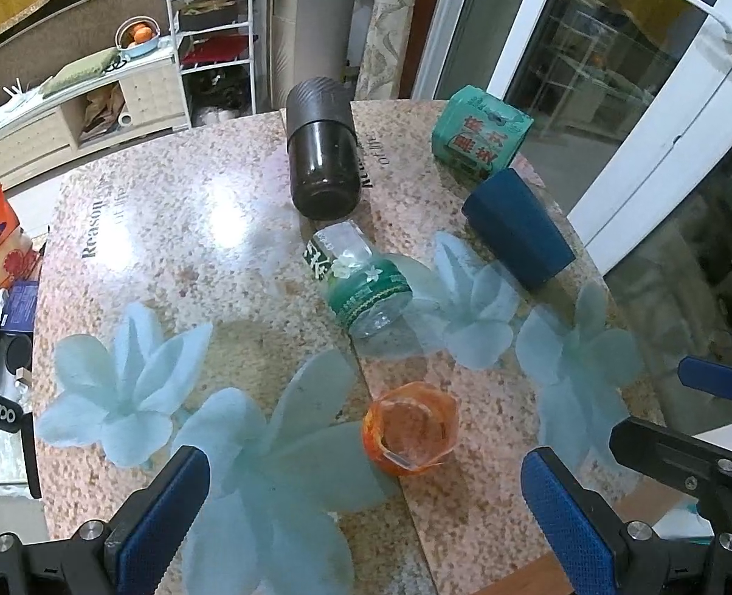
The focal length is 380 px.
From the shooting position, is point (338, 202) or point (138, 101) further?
point (138, 101)

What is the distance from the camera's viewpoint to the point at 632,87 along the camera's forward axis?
5.804 ft

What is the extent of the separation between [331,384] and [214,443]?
0.109 metres

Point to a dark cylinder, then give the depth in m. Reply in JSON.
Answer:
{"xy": [320, 159], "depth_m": 0.336}

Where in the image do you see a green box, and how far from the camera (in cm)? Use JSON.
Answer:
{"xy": [478, 135], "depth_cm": 37.8}

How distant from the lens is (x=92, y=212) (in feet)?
1.175

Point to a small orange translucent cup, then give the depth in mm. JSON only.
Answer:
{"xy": [411, 428], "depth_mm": 289}

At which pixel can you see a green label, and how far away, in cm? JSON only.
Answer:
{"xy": [364, 286], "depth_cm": 27.5}

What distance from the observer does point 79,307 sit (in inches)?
11.80

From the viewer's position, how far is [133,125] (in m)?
1.416

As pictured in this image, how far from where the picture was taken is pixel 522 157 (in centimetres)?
49.9

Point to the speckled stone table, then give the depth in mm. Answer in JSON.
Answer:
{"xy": [196, 231], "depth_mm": 357}

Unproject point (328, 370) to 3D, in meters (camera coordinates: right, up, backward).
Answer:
(-0.032, -0.060, -0.305)

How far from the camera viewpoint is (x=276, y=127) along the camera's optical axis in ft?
1.487

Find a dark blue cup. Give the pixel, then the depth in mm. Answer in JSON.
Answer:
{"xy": [519, 236], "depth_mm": 344}

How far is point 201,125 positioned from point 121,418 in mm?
1685

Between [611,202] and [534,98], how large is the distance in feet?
4.879

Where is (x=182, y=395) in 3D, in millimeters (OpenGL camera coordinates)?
(-154, -78, -277)

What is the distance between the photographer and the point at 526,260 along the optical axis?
348 mm

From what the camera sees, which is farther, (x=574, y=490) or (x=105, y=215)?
(x=105, y=215)

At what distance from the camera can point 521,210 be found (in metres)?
0.344

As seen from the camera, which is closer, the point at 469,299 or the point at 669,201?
the point at 469,299

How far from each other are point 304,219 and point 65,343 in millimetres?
280
